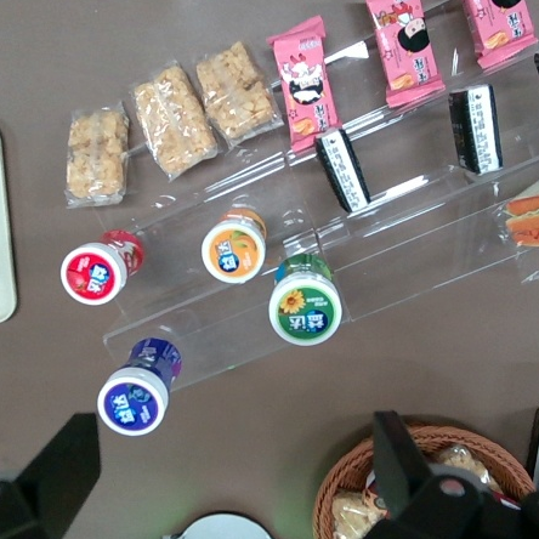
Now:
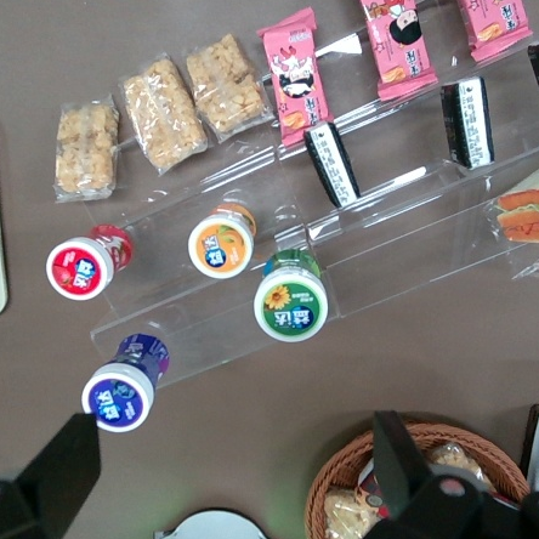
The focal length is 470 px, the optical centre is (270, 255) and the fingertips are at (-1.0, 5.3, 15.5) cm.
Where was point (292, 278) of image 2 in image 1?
[307, 283]
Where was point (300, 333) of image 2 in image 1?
[314, 336]
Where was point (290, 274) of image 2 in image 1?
[304, 279]
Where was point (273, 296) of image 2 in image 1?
[288, 301]
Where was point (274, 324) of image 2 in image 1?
[289, 328]
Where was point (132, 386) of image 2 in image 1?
[148, 390]
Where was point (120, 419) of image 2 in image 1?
[136, 422]
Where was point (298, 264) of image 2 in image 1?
[309, 268]
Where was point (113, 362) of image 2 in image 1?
[128, 366]
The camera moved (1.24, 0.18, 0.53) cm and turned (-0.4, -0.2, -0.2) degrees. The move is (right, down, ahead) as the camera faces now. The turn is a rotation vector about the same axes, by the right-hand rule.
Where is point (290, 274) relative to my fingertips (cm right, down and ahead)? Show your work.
Match in image 1: (304, 279)
Lens distortion: small
Corrected for the turn = (304, 279) rotated by (0.4, 0.2, 0.2) degrees = (306, 276)
Shift in x = 306 − 290 = 16 px
Pixels from centre = 306 − 270 = 36 px
Depth = (focal length × move right − pixels from centre × move ahead) ÷ shift = (470 × 1.24 − 36 × 0.53) ÷ 16 = (582.8 − 19.08) ÷ 16 = 563.72 ÷ 16 = 35.2 cm
Right of the camera = (x − centre x) × depth ÷ focal length = (290 − 270) × 35.2 ÷ 470 = 1.5 cm
Down from the camera = (y − centre y) × depth ÷ focal length = (274 − 255) × 35.2 ÷ 470 = 1.4 cm
From the fingertips = (right, down, depth) − fingertips = (1.5, 1.4, 35.2) − (-1.0, 5.3, 15.5) = (2.5, -3.9, 19.7) cm
Between the fingers? no
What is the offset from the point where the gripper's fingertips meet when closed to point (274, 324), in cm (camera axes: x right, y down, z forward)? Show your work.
Match in image 1: (289, 328)
Lens distortion: small
Corrected for the turn = (289, 328) rotated by (0.4, 0.2, 0.2) degrees = (290, 325)
Shift in x = 290 − 274 = 16 px
Pixels from centre = 290 − 270 = 20 px
Depth = (focal length × move right − pixels from centre × move ahead) ÷ shift = (470 × 1.24 − 20 × 0.53) ÷ 16 = (582.8 − 10.6) ÷ 16 = 572.2 ÷ 16 = 35.8 cm
Right of the camera = (x − centre x) × depth ÷ focal length = (274 − 270) × 35.8 ÷ 470 = 0.3 cm
Down from the camera = (y − centre y) × depth ÷ focal length = (324 − 255) × 35.8 ÷ 470 = 5.3 cm
From the fingertips = (right, down, depth) − fingertips = (0.3, 5.3, 35.8) − (-1.0, 5.3, 15.5) = (1.3, 0.0, 20.3) cm
Between the fingers? no
